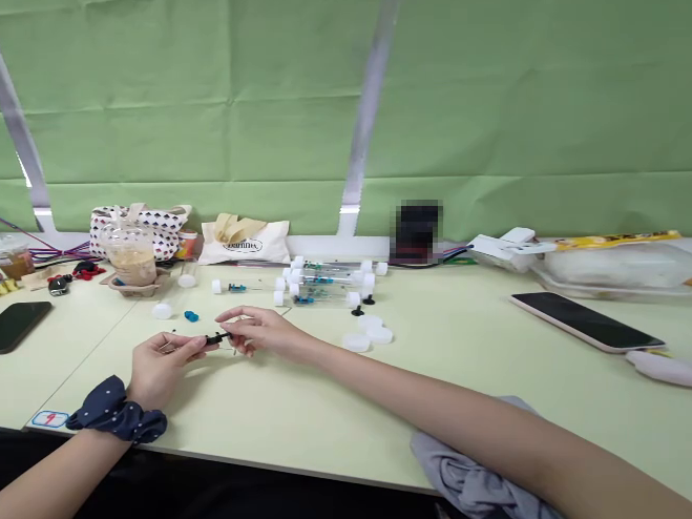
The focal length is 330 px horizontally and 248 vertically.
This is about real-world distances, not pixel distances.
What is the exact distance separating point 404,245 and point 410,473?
560mm

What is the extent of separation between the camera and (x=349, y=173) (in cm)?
75.9

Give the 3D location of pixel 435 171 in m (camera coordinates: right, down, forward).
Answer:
(0.150, -0.216, 0.769)

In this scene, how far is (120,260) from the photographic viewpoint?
0.491m

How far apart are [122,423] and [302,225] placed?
2.041ft

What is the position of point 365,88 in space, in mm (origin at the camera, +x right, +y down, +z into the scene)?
(21, -401, 692)

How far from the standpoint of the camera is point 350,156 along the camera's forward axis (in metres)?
0.743

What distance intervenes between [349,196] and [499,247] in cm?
29.8

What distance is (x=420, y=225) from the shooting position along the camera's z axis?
796 mm

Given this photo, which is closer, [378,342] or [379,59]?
[378,342]

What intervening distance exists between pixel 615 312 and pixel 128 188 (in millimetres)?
958

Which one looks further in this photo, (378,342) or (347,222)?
(347,222)

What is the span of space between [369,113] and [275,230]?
1.068 feet

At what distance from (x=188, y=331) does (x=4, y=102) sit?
807 mm

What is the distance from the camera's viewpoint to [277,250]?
0.738 meters

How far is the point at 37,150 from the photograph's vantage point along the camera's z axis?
0.608 m

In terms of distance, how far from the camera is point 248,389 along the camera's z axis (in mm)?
365

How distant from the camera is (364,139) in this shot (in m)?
0.749

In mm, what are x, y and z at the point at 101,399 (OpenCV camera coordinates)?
(-218, 174, 243)

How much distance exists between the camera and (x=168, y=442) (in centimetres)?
28.2
